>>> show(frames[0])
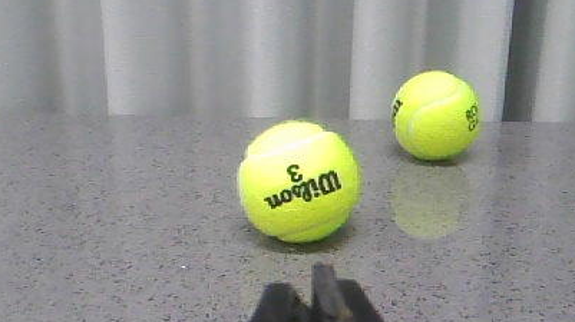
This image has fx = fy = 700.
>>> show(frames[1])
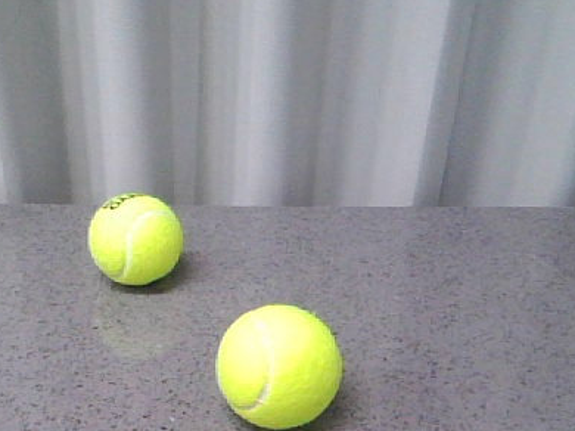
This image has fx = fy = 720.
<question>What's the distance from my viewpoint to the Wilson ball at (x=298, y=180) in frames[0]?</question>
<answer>36.4 centimeters</answer>
